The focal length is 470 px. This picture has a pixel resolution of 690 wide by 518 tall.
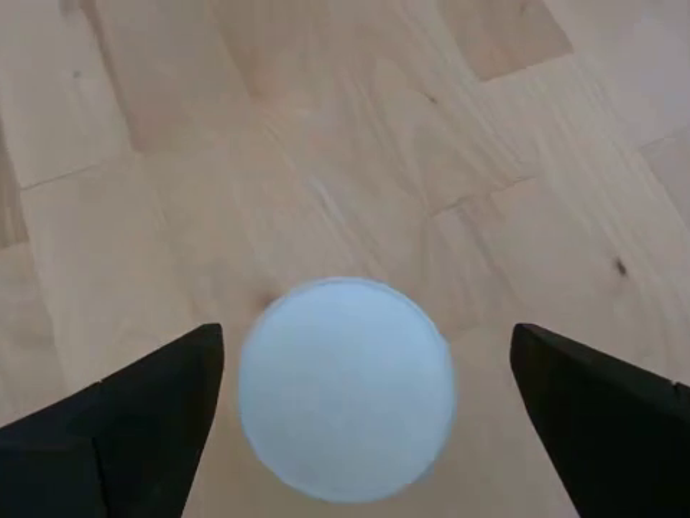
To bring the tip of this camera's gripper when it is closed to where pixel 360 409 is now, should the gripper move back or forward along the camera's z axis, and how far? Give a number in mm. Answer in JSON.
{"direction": "back", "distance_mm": 18}

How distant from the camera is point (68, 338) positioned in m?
0.151

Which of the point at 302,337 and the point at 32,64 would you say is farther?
the point at 32,64

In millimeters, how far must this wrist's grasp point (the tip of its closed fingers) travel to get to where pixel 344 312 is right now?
15

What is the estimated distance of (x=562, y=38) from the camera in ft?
0.696

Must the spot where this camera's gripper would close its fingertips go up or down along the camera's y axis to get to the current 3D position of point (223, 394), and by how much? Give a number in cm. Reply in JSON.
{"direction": "down", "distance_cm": 2.6}

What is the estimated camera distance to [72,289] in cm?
15.6

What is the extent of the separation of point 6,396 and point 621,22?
29.1 centimetres

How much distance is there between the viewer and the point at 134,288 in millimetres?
159

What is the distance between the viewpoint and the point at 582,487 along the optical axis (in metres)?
0.084

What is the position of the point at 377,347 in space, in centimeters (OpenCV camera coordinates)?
(0.6, 1.8, 9.6)

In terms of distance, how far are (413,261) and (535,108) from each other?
8.8cm

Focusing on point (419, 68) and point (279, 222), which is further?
point (419, 68)

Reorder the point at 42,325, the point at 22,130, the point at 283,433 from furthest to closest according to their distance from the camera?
the point at 22,130, the point at 42,325, the point at 283,433

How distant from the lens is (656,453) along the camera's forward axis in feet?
0.224

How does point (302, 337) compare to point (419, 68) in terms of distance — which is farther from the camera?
point (419, 68)

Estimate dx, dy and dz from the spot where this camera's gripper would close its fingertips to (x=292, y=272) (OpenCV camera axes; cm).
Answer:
(-2.4, -1.4, 5.7)

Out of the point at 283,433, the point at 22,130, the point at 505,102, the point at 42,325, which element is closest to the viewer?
the point at 283,433

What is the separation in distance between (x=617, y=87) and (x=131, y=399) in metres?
0.225

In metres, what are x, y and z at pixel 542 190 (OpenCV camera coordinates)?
(0.077, -0.027, 0.187)

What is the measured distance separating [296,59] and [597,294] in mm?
150

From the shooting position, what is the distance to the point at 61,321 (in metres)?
0.153

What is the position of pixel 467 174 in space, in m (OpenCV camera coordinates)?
(0.048, -0.033, 0.186)

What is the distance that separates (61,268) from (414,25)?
0.175 m

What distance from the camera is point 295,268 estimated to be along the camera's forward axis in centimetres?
16.7

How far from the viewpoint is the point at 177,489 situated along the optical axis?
81 millimetres
